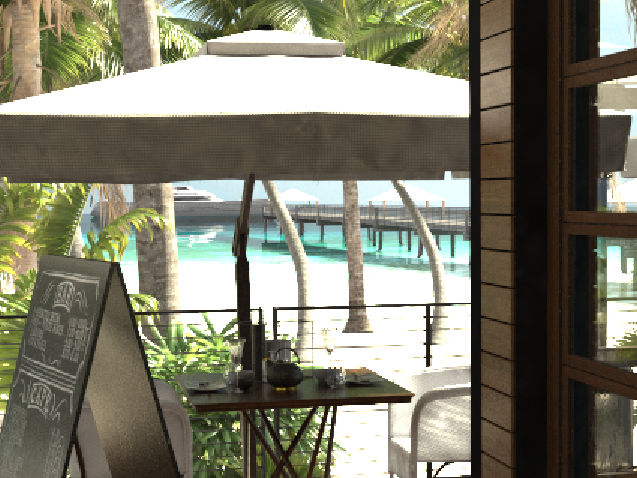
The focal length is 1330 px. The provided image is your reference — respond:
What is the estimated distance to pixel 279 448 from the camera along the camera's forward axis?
5858 mm

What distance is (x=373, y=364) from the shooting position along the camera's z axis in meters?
28.7

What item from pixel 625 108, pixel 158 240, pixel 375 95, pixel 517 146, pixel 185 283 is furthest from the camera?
pixel 185 283

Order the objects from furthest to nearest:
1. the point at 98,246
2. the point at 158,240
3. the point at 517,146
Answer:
the point at 158,240, the point at 98,246, the point at 517,146

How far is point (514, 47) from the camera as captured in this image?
4.24 m

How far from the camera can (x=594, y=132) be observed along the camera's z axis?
3.95m

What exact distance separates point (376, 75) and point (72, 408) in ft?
6.91

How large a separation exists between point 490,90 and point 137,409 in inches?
61.4

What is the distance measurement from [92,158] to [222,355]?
22.9ft

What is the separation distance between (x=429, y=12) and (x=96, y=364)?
33268 mm

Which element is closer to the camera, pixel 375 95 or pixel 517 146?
pixel 517 146

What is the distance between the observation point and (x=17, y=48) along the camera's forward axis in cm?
2006

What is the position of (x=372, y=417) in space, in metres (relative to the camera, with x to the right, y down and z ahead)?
(0.89, 2.95, 21.85)

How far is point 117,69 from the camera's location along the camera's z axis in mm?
27698

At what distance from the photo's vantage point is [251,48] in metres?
5.60

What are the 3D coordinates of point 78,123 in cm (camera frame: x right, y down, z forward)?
(-82, -39, 459)

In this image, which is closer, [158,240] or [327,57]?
[327,57]

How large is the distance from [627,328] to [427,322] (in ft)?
11.5

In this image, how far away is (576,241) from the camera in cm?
410

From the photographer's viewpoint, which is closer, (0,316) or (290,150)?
(290,150)

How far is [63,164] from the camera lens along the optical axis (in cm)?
459

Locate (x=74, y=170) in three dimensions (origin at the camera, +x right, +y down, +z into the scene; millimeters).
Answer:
(-837, -234, 4599)

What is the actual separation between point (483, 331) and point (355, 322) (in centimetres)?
3091
